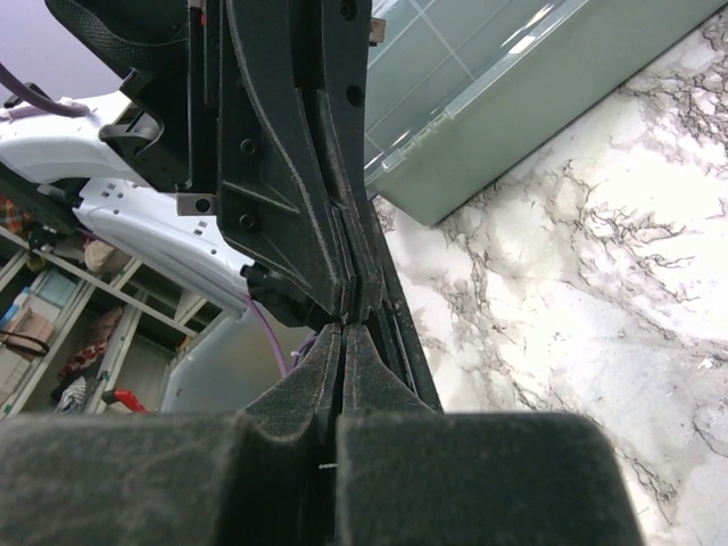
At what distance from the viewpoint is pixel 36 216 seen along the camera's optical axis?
453 mm

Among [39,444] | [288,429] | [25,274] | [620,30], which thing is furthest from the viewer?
[25,274]

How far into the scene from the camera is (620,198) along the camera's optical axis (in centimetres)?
36.8

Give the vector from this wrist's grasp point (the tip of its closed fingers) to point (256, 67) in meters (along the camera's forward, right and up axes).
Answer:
(0.001, -0.032, 0.090)

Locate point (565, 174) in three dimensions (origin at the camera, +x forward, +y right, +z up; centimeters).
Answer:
(42.8, 19.1, 9.8)

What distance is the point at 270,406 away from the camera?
82 mm

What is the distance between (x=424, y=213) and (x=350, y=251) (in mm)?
388

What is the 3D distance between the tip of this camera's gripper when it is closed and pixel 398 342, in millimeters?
330

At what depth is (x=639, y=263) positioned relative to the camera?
324 mm

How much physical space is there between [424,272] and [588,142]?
0.690 feet

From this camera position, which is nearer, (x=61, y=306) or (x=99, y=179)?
(x=99, y=179)

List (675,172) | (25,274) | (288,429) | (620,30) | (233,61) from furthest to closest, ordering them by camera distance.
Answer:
(25,274) → (620,30) → (675,172) → (233,61) → (288,429)

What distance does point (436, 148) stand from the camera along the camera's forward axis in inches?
17.67

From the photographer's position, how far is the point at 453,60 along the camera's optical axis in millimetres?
406

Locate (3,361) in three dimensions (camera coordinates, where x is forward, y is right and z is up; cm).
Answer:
(201.6, -166.4, -38.9)

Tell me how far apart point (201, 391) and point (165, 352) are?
7.563 ft

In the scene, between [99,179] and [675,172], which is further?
[99,179]

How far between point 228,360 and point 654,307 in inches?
25.52

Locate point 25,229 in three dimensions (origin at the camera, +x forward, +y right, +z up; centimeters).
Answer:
(206.3, -160.2, 22.0)

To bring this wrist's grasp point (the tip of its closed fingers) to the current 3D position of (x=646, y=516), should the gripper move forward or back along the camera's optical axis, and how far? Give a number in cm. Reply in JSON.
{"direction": "forward", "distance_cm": 9.2}

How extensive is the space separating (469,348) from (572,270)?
110 mm

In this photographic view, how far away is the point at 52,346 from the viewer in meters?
2.17

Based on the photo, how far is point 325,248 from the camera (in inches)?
5.39

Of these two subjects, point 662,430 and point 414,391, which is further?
point 414,391

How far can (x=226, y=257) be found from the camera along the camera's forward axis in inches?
17.77

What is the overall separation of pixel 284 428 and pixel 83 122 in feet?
1.16

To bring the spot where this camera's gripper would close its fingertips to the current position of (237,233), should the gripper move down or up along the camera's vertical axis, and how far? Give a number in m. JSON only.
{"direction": "up", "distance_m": 0.037}
